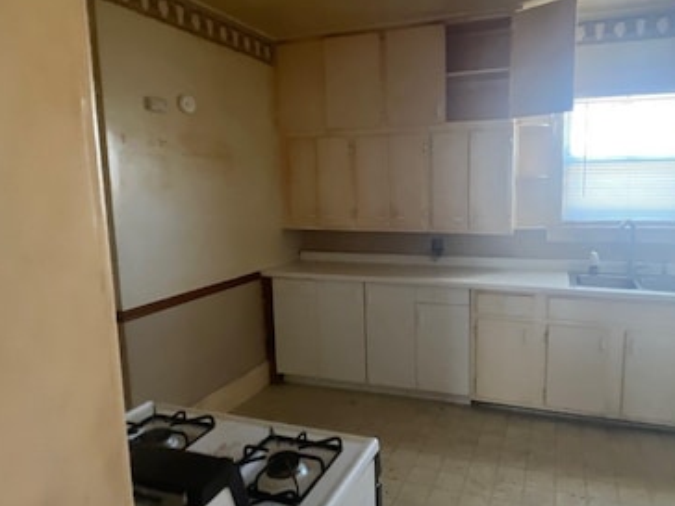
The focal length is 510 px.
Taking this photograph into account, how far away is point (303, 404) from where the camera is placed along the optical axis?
3388 mm

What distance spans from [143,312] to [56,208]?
2398mm

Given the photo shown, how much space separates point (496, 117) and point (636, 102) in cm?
88

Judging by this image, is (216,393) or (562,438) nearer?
(562,438)

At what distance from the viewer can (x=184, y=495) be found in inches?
34.7

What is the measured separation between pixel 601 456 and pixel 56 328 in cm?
281

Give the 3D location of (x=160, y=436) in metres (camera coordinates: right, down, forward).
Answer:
(-0.46, 0.49, 1.44)

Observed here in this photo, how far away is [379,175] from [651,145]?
1779 millimetres

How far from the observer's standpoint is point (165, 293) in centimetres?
290

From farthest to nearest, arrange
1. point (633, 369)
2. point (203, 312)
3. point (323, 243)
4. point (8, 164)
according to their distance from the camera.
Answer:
point (323, 243) → point (203, 312) → point (633, 369) → point (8, 164)

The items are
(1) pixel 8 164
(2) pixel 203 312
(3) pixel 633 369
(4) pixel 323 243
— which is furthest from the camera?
(4) pixel 323 243

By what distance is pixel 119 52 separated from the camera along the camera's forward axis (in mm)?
2582

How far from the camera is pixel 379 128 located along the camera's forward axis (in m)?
3.43

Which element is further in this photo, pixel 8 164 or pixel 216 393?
pixel 216 393

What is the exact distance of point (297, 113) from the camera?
12.1 feet

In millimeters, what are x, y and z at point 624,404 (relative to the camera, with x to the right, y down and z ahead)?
(1659, 879, 2722)

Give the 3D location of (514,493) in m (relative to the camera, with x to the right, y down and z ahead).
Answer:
(0.84, 1.14, 2.29)

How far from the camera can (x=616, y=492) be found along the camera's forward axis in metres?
2.23

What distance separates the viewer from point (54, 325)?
19.5 inches

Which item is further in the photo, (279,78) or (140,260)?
(279,78)

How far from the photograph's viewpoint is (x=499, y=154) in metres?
3.12

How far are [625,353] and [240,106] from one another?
281 centimetres

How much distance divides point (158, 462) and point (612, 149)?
315 cm
